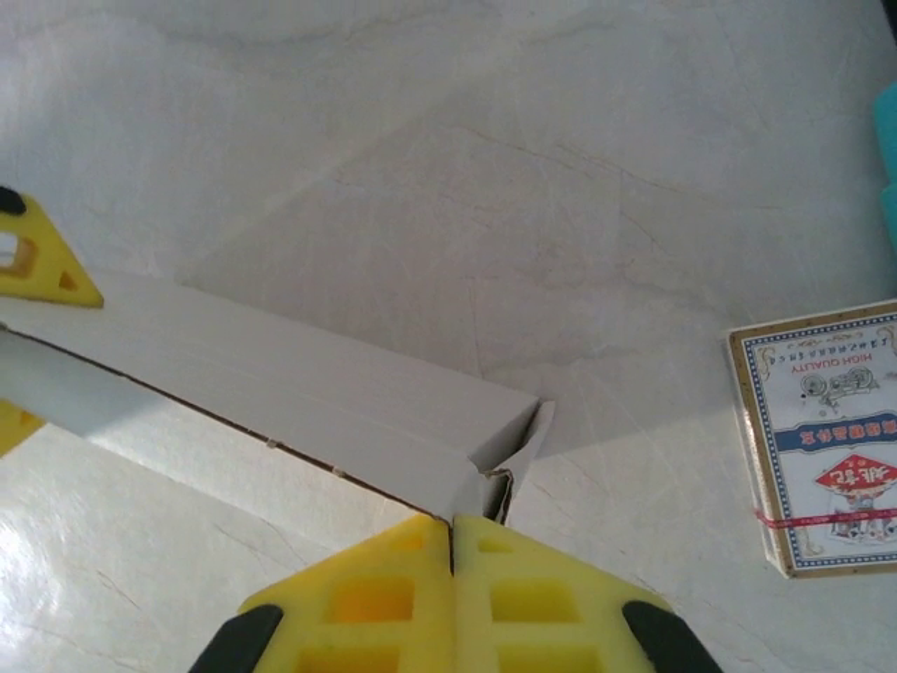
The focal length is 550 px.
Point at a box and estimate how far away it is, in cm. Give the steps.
Position in the image: (817, 375)
Edges: (811, 317), (853, 572)
Size in the image = sqrt((853 - 811)**2 + (572 - 317)**2) = 258 px
Actual size ~ 8.7 cm
Distance = focal length * actual size / size in the image = 550 * 8.7 / 258 = 18.5 cm
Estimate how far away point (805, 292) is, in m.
0.209
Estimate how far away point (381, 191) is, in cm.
25.7
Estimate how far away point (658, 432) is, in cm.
21.9
